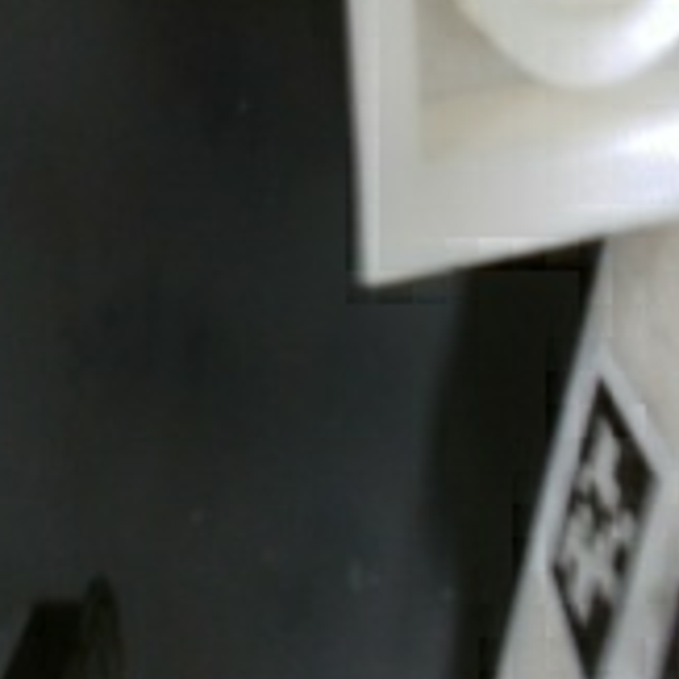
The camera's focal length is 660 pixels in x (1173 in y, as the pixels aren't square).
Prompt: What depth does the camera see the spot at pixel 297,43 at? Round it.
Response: Depth: 9 centimeters.

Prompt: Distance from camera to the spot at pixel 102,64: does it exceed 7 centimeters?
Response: yes

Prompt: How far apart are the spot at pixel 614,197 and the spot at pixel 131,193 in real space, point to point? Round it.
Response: Estimated: 7 centimeters.

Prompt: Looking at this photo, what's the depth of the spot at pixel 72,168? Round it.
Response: That's 10 centimeters.

